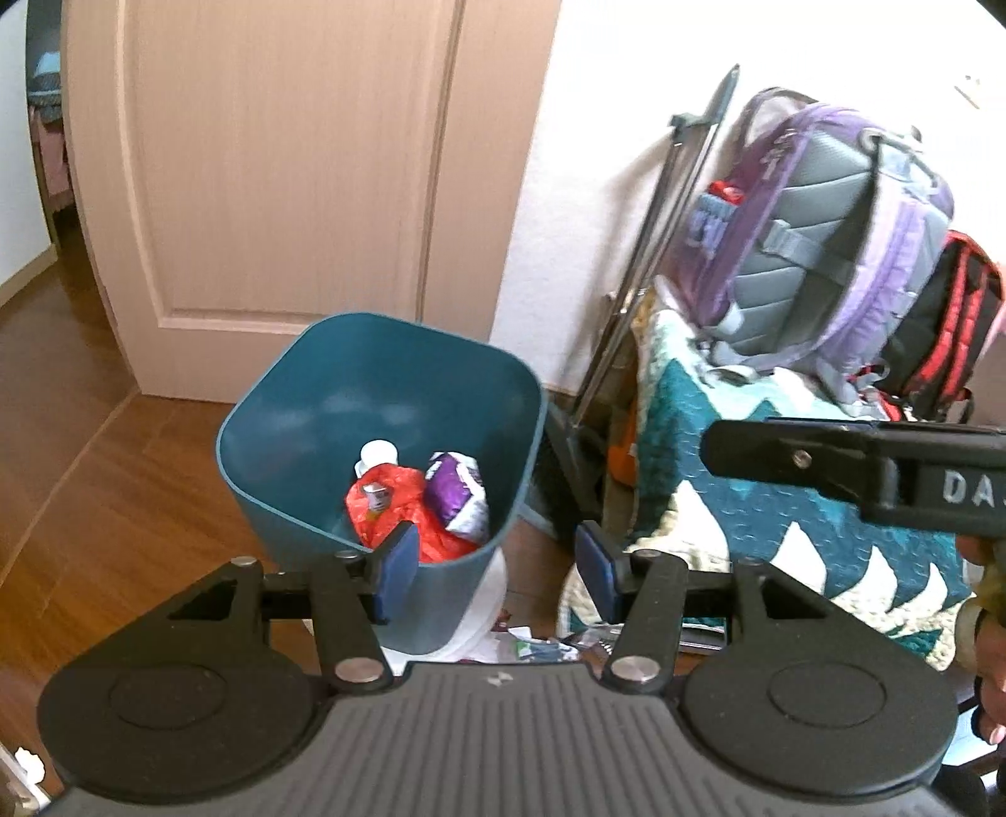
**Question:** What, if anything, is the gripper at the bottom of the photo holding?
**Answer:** It appears to hold nothing.

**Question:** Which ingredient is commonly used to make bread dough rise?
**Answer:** Yeast.

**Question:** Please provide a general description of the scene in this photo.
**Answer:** The photo shows an indoor area with a brown wood-look floor, a light wooden door and a white wall. A teal bin containing a few discarded items stands in front of the door, while backpacks rest on a patterned textile to the right. Dark gripper jaws extend into the foreground.

**Question:** Determine the distance from the beige door at 283,156 to the teal trash bin at 302,401. I need it in cm.
**Answer:** 40.9 cm

**Question:** What's the end-to-end length of the purple snack wrapper at 456,497, in cm?
**Answer:** 7.4 cm

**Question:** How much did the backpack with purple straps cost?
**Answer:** The price of the backpack cannot be determined from the photo.

